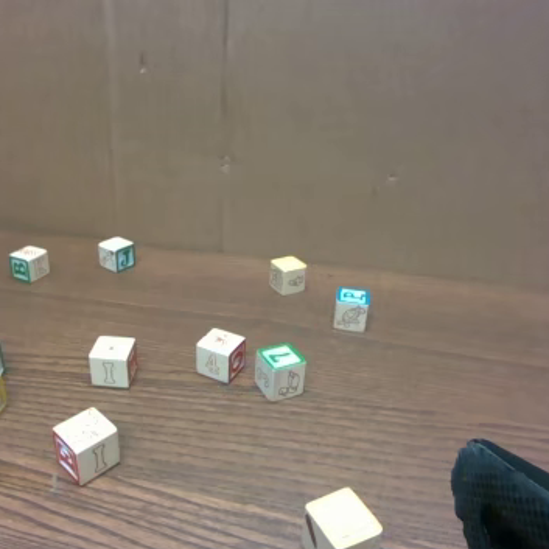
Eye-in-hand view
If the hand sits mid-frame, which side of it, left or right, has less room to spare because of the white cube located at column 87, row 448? left
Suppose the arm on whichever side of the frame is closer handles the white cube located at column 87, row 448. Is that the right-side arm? no
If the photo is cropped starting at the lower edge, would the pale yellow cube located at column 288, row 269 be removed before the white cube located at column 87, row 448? no
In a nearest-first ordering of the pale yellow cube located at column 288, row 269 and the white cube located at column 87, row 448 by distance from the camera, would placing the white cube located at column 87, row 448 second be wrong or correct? wrong
